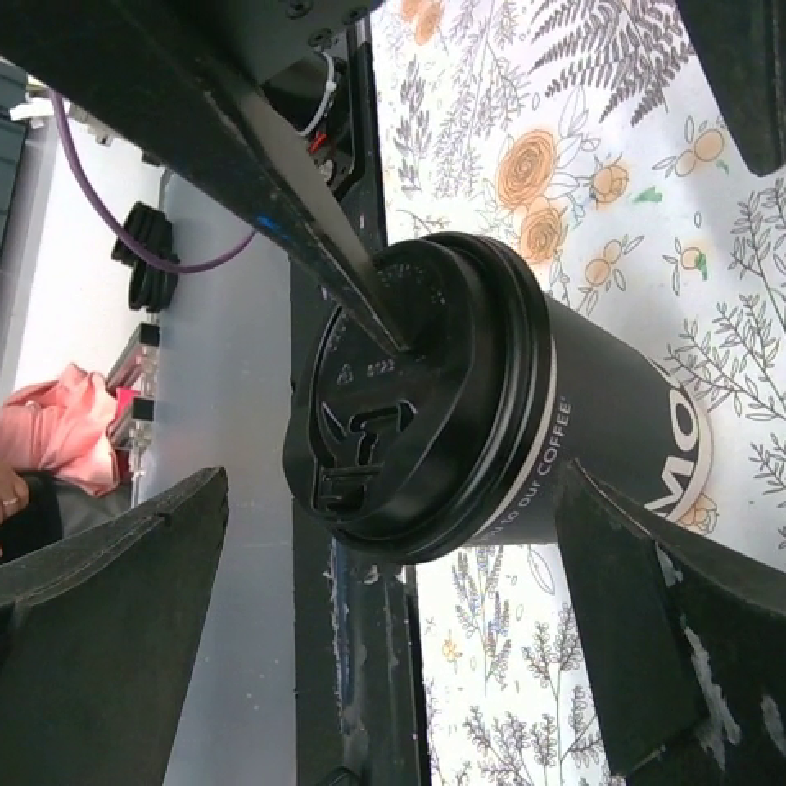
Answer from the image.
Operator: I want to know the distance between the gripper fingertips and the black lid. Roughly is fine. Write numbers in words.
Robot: sixteen millimetres
